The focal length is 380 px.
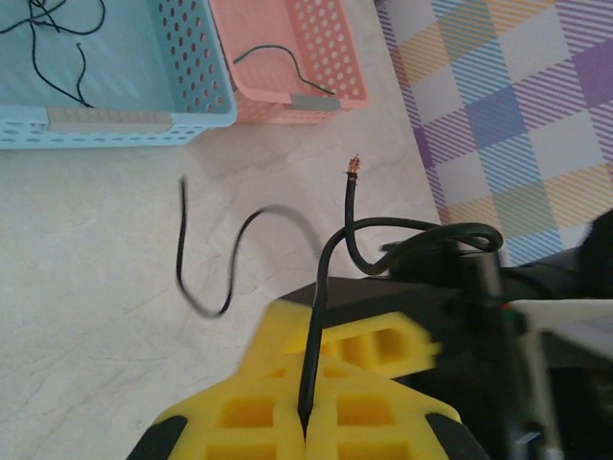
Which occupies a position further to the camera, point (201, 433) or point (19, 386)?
point (19, 386)

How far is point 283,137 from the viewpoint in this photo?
0.471 m

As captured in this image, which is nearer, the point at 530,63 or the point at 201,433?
the point at 201,433

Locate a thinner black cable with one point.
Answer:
[232, 265]

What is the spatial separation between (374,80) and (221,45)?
1.300 ft

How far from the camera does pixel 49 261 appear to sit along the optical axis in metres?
0.277

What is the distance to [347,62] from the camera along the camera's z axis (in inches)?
18.79

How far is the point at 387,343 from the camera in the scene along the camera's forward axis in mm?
118

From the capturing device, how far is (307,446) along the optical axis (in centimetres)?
5.7

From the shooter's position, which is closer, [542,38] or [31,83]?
[31,83]

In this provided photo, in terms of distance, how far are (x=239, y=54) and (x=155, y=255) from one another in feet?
0.871

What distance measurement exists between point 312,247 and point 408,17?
0.572m

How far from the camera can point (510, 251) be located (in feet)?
2.290

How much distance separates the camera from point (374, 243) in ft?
1.798

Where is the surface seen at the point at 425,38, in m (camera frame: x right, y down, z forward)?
(0.246, -0.380, 0.737)

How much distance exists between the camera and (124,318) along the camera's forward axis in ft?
0.993

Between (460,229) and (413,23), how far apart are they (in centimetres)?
75.9

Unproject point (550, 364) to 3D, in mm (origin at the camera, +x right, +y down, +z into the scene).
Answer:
(86, 46, 128)
